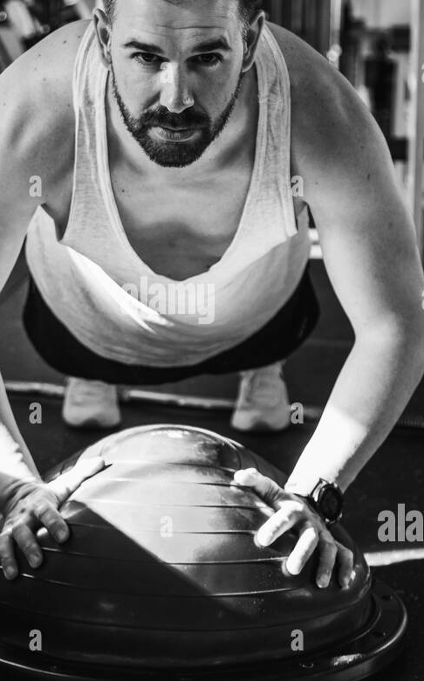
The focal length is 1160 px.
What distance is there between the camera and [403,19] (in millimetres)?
11970

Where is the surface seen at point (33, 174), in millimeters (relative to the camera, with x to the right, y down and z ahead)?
(-213, -199, 1377)

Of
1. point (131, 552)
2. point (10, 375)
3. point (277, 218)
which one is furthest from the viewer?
point (10, 375)

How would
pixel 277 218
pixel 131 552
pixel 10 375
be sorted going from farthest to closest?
pixel 10 375, pixel 277 218, pixel 131 552

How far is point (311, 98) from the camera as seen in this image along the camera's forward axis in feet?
4.61

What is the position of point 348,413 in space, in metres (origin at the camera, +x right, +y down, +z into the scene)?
(0.16, 0.09, 1.36)

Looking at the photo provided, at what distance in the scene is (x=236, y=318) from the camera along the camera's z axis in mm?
1749

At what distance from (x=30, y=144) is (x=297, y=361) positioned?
162cm

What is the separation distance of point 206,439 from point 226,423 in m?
0.95

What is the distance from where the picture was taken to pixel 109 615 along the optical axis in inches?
46.4

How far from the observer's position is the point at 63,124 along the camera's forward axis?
1.38 metres

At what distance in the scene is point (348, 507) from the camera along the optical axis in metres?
1.84

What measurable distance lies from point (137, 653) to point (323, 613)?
0.68ft

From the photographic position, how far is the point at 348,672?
1231mm

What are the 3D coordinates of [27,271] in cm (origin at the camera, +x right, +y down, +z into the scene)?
(-32, -12, 201)

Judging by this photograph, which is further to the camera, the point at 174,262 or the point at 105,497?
the point at 174,262

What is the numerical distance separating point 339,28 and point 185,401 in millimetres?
5600

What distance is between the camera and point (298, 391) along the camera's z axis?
261 cm

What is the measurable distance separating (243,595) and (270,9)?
6.21 meters

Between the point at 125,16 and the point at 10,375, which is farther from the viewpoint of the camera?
the point at 10,375

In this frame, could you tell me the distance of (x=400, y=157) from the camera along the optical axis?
5.09 meters

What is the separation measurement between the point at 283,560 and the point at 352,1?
37.9 ft

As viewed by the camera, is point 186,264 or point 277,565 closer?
point 277,565
